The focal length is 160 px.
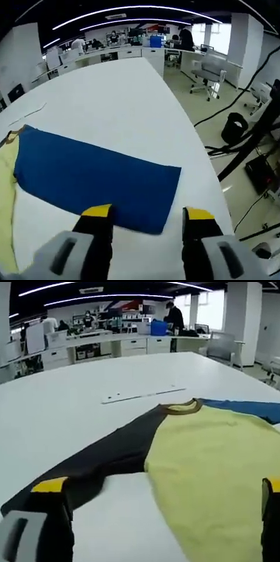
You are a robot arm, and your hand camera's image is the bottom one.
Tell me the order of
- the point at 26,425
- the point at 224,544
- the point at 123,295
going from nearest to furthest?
the point at 224,544 < the point at 26,425 < the point at 123,295

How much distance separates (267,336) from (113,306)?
18.640ft

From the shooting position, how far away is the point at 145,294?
520.1 centimetres

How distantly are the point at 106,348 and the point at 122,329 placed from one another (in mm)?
1159

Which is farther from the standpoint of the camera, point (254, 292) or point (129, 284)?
point (129, 284)

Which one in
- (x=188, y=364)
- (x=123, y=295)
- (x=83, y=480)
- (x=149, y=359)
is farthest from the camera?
(x=123, y=295)

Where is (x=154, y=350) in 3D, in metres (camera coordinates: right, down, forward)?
(0.194, -1.106, 2.372)

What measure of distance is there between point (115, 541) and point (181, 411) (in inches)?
13.71

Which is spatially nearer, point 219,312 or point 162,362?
point 162,362

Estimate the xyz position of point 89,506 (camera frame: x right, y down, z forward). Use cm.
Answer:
(-8.4, 13.3, 22.6)

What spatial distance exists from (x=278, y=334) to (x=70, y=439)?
5.191m

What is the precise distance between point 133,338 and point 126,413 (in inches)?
83.39

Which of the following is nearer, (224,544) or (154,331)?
(224,544)

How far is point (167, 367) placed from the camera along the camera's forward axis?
0.787 metres

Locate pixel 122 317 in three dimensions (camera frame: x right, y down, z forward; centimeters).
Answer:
(-75.8, -377.3, 508.7)

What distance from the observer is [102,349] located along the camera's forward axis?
14.623ft

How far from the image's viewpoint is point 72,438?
1.212ft

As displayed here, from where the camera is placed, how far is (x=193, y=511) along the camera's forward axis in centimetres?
20.5

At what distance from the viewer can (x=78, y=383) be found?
671 mm

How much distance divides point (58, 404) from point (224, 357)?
108.47 inches

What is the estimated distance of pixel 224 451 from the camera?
0.967 ft

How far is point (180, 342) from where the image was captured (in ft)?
10.730

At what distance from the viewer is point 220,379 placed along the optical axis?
2.106 ft
